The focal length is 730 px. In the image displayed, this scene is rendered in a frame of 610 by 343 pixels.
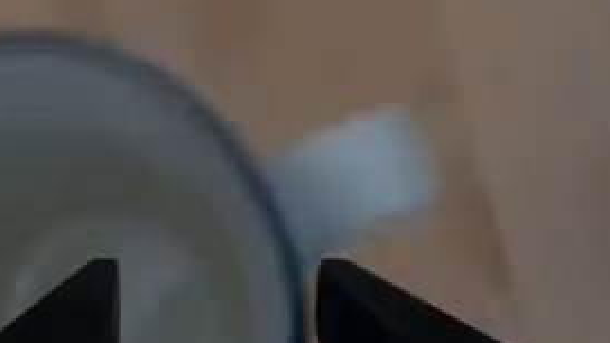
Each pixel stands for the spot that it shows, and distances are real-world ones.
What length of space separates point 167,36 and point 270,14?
31 millimetres

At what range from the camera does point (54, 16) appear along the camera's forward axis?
0.693 feet

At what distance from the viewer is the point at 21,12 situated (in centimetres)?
21.1

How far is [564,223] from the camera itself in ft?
0.700

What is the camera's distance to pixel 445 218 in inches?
8.29

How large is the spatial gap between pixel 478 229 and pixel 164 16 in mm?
108

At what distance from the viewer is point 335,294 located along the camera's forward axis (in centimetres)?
9.9

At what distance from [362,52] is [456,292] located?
0.237 ft

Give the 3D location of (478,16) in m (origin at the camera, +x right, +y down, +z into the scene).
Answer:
(0.049, -0.045, 0.224)

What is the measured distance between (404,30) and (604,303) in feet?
0.301

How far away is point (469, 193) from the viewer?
21.3 centimetres

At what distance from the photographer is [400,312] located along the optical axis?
9.0 cm

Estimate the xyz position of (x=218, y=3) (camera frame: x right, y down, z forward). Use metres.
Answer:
(-0.026, -0.050, 0.217)

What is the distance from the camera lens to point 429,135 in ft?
0.705

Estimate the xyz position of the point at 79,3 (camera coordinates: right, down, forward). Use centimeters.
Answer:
(-6.8, -5.1, 21.3)

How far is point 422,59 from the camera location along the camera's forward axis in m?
0.219
